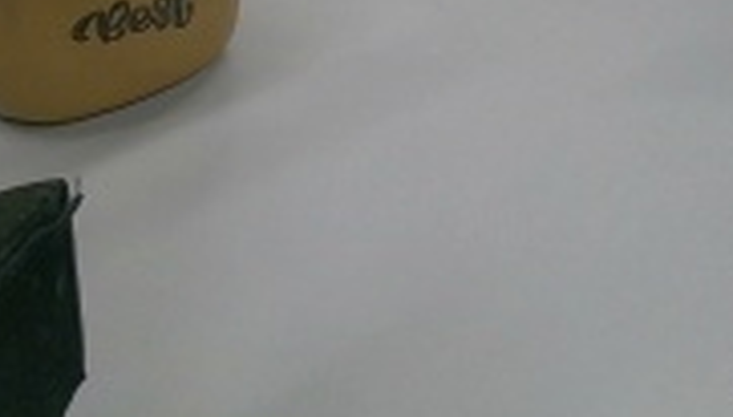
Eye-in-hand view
Operator: Point [289, 386] nearer to the lens than point [443, 54]?
Robot: yes
Operator: Depth estimate for point [305, 70], please. Use inches. Roughly is fine.
Robot: 10
Operator: Is point [370, 131] or is point [143, 386] the farther one from the camera?
Robot: point [370, 131]
Operator: What's the z-distance of point [277, 196] from the camera, in inches? Roughly is fine.
Robot: 9
Operator: Could you estimate how far point [362, 346] is from the camera, in inches? Roughly is fine.
Robot: 8
Operator: distance from point [305, 70] to point [143, 386], in inches? Roughly is fine.
Robot: 4
Operator: Distance of point [277, 196] relative to point [362, 346], in inches? Roughly is fine.
Robot: 2
